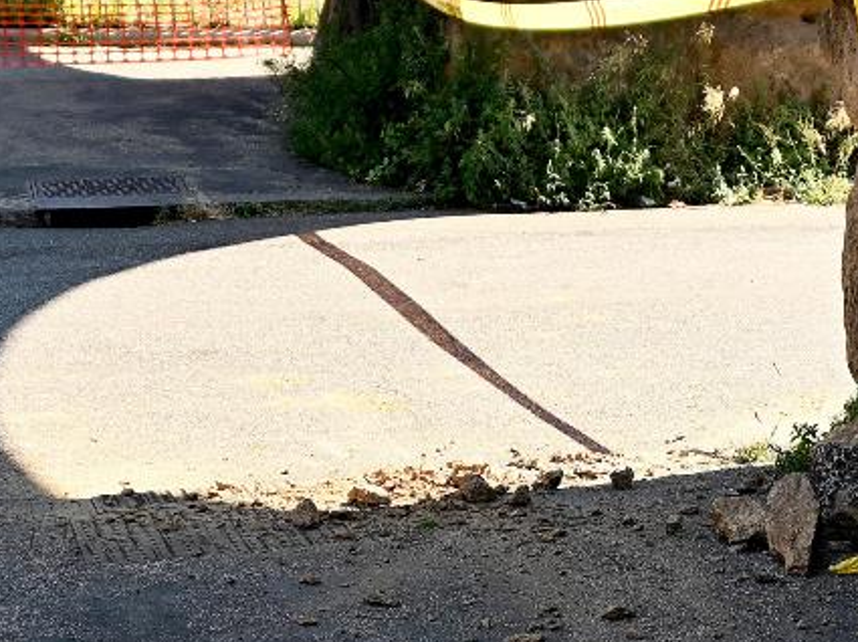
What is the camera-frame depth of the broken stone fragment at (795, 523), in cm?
393.4
